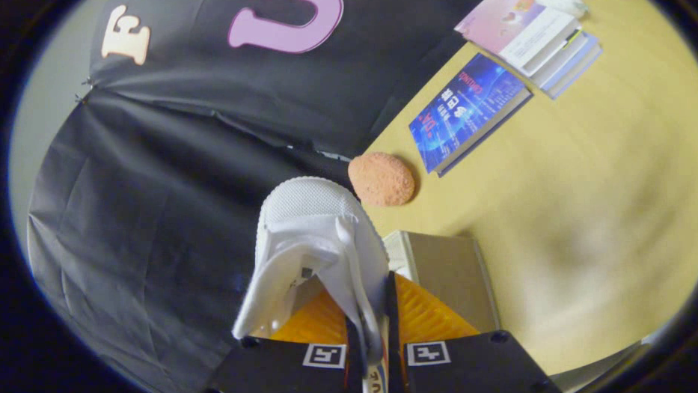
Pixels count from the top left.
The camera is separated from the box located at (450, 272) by 288 mm.
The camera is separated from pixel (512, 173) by 333 mm.
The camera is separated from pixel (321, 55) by 628 mm.
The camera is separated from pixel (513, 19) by 240 mm.
